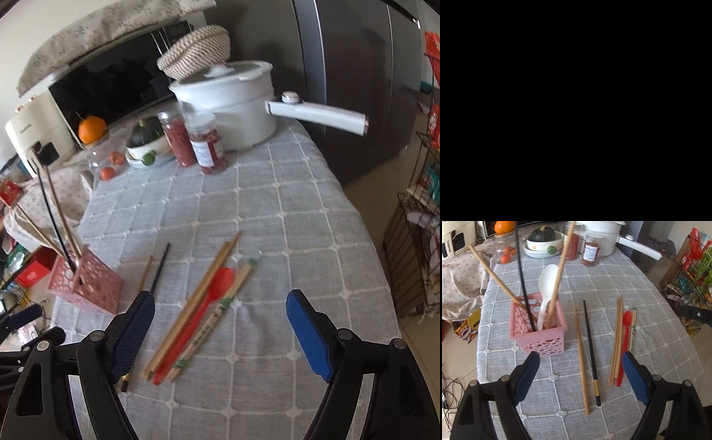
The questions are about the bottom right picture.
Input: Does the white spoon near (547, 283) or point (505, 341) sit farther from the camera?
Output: point (505, 341)
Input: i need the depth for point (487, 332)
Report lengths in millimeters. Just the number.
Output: 234
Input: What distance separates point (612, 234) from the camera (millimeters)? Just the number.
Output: 343
